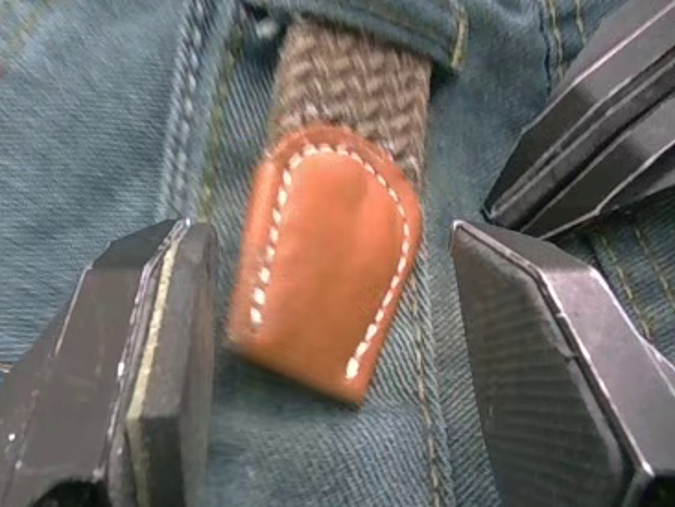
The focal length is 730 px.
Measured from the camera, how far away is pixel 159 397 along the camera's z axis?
2.42 inches

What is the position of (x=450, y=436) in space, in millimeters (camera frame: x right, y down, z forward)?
(17, 28, 115)

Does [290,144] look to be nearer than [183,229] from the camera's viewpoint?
No

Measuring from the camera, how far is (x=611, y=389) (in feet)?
0.21

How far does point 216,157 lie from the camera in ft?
0.40

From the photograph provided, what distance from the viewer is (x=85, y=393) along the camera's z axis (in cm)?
6.2

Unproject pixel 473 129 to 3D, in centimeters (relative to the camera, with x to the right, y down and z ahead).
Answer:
(2.6, -2.4, 14.2)

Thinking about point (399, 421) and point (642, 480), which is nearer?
point (642, 480)

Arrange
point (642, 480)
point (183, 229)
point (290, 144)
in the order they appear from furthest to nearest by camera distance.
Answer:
point (290, 144) > point (183, 229) > point (642, 480)

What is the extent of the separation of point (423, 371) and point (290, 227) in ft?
0.10

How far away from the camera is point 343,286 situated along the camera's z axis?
10.9 cm

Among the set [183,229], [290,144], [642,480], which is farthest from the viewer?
[290,144]

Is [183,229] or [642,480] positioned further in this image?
[183,229]

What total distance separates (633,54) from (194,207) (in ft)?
0.26

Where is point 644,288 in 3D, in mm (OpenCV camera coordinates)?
(56, 6, 137)

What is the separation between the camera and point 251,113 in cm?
12.5

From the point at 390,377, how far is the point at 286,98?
0.05 m

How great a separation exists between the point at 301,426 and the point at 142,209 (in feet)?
0.15

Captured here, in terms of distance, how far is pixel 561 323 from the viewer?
71 mm

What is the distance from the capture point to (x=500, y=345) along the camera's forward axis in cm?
8.7

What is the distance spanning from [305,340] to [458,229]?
27 millimetres

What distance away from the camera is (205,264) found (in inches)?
3.22

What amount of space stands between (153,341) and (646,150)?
88mm
